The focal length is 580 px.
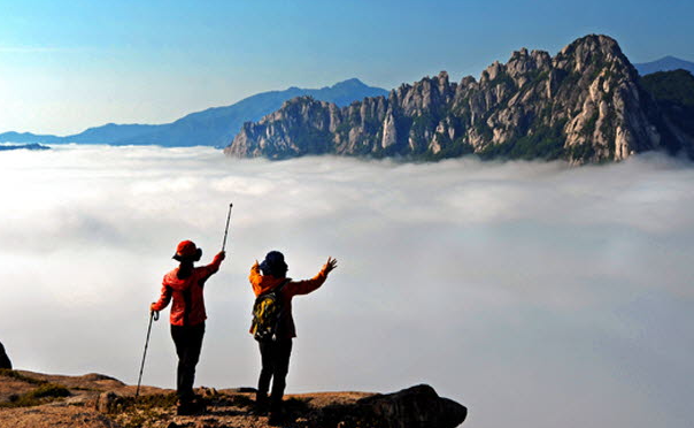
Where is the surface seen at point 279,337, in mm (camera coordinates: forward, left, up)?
(15267, 1771, -3237)

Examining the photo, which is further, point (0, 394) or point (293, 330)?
point (0, 394)

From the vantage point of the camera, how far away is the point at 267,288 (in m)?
15.4

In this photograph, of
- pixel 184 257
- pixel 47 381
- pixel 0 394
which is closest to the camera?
pixel 184 257

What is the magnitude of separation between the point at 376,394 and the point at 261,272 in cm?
641

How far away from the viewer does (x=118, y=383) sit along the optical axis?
94.8 feet

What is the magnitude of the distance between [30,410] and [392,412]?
31.8 ft

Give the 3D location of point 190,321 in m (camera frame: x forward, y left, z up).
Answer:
(15.90, 4.32, -2.95)

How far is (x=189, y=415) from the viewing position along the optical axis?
16.1m

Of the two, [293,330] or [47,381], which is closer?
[293,330]

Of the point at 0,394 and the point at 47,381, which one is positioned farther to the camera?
the point at 47,381

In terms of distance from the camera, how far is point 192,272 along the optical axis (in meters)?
15.8

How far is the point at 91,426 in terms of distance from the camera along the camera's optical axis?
13532 mm

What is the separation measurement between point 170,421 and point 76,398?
6.11 m

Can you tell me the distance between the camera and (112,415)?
16.5m

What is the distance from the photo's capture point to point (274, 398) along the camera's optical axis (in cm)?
1543

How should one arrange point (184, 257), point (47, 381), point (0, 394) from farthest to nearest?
point (47, 381), point (0, 394), point (184, 257)

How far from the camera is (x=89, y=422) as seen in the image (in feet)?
45.1

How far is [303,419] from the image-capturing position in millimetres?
16023

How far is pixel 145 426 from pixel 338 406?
17.6 feet

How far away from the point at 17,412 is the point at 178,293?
495cm

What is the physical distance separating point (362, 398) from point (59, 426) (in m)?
8.38

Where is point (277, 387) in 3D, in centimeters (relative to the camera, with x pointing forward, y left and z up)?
(1547, 185, -458)
